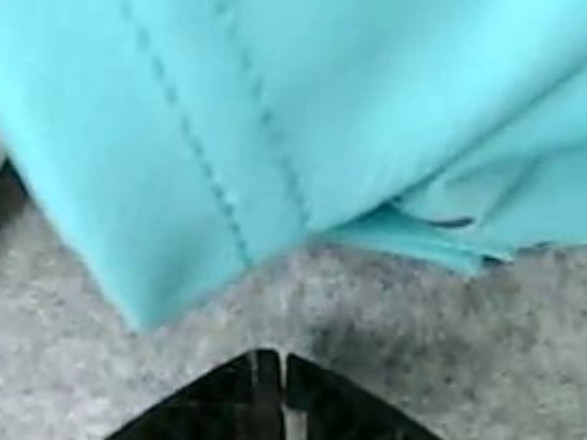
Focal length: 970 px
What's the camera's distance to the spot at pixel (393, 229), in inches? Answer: Looks like 4.7 inches.
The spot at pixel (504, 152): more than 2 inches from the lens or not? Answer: Yes
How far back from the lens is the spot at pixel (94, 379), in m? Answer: Its depth is about 0.143 metres.
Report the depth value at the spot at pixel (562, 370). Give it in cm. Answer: 13.2 centimetres.
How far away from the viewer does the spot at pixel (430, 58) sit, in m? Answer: 0.086 metres.
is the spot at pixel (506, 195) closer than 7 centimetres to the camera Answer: No
